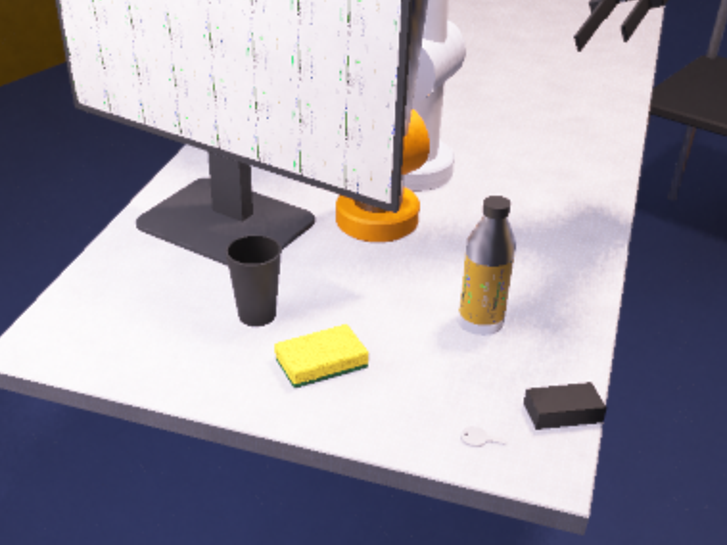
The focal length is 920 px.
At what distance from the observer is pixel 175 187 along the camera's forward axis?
1.395m

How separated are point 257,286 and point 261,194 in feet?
1.039

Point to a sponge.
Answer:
(321, 355)

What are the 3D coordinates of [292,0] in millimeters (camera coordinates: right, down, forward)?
(-82, -305, 1061)

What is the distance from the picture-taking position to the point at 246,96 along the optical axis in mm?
1167

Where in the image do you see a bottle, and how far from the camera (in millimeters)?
[488,269], 1060 millimeters

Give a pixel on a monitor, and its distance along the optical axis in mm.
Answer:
[236,33], 1127 mm

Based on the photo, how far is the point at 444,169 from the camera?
4.560 feet

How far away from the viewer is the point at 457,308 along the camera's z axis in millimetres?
1158

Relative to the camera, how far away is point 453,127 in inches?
61.97

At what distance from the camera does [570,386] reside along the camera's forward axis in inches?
39.63

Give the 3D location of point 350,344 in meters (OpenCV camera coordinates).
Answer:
(-0.016, 0.083, 1.053)

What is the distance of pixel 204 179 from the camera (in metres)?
1.395

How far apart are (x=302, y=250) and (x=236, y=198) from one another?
12.0 cm

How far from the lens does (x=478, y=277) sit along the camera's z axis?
3.511ft

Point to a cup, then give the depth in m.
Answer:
(254, 279), 1.064 m
